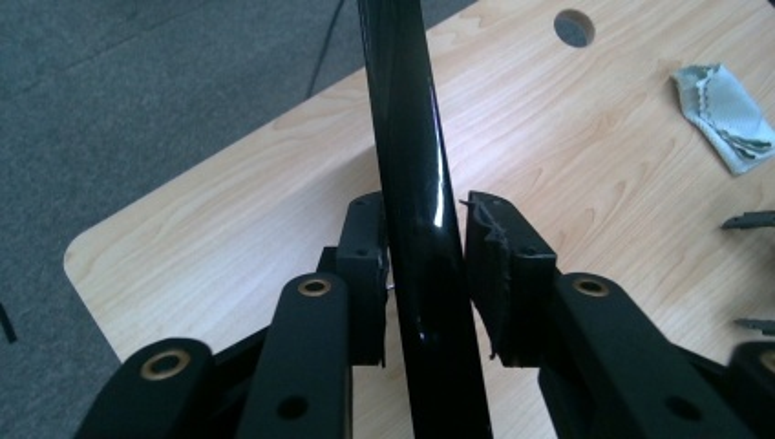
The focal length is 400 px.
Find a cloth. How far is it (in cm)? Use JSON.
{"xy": [719, 107], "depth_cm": 41.5}
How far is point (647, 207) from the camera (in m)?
0.41
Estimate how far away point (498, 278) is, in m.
0.09
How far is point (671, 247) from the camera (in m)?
0.40
